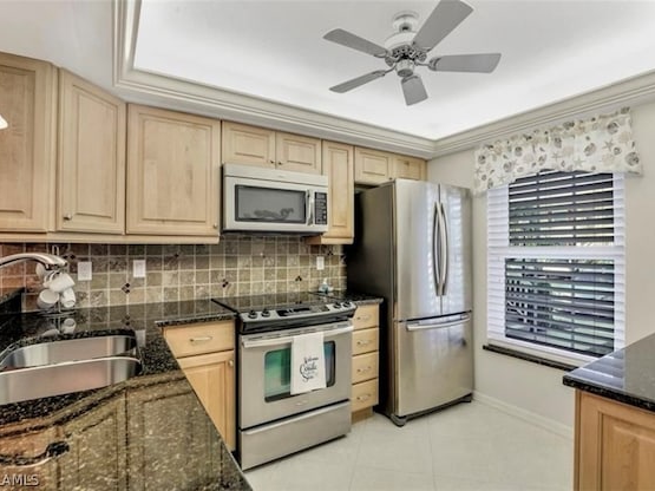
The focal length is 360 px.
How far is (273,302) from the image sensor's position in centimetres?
248

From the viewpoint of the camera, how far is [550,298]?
266 centimetres

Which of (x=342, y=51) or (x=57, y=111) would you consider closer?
(x=57, y=111)

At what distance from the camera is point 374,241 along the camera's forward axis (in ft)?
9.50

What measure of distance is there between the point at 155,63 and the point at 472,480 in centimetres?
310

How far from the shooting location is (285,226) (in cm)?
262

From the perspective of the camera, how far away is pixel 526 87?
2.62 metres

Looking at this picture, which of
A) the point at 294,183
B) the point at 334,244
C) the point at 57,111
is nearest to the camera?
the point at 57,111

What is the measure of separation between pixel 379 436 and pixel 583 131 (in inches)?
98.2

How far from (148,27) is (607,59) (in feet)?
8.90

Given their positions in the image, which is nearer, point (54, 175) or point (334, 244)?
point (54, 175)

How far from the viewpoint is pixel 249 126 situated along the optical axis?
2.59m

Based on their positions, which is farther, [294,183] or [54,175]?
[294,183]

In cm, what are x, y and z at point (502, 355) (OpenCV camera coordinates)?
(143, 90, 291)

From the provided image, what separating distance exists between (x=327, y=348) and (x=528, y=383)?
1589mm

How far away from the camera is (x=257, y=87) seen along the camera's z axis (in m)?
2.59

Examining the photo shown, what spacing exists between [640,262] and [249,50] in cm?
271

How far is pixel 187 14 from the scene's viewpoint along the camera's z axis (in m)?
1.86

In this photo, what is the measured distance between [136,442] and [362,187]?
9.33 ft

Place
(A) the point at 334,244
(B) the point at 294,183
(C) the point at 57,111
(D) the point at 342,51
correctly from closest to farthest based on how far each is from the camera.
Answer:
(C) the point at 57,111 < (D) the point at 342,51 < (B) the point at 294,183 < (A) the point at 334,244

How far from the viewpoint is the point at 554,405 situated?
2.57 metres

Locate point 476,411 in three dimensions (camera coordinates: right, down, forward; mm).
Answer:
(1204, 1339, 2894)

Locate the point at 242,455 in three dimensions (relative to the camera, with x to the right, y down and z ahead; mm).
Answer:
(-500, 1239, 2160)
